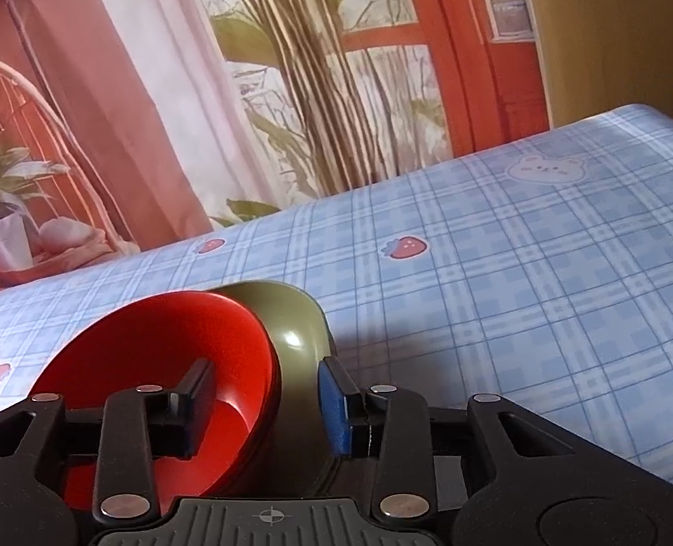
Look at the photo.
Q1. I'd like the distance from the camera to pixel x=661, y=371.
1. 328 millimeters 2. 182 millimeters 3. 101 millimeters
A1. 2

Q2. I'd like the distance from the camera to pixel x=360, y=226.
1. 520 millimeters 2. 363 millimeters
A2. 2

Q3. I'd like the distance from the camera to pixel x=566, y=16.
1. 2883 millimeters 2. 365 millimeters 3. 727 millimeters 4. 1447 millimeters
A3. 2

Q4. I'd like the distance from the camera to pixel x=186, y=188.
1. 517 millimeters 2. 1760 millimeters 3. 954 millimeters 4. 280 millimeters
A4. 1

